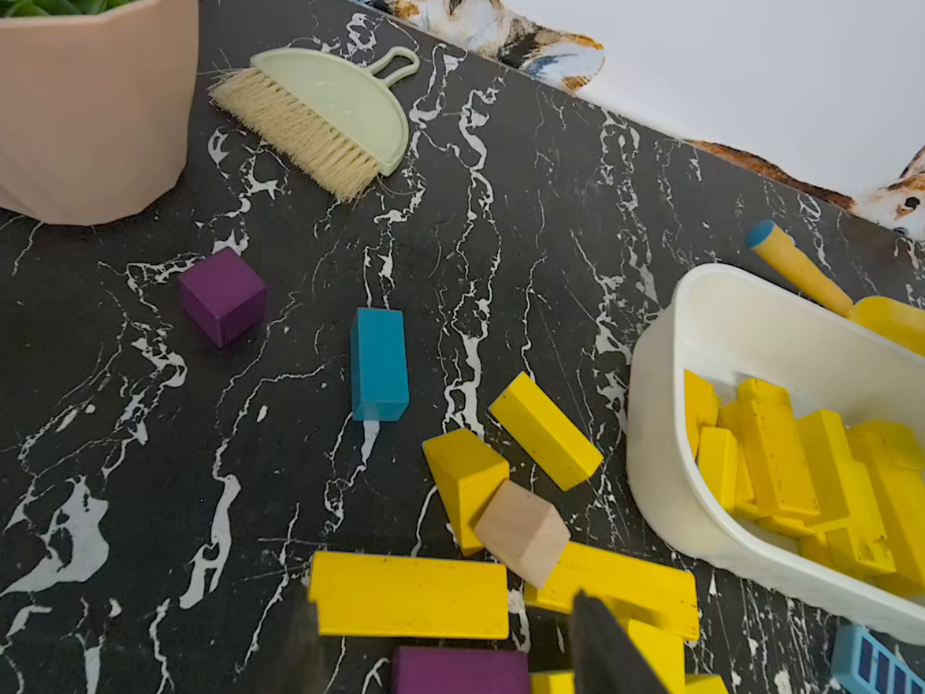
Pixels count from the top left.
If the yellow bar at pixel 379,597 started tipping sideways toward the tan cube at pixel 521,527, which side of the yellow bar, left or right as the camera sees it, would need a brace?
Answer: right
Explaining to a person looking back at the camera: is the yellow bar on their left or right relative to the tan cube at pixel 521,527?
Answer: right
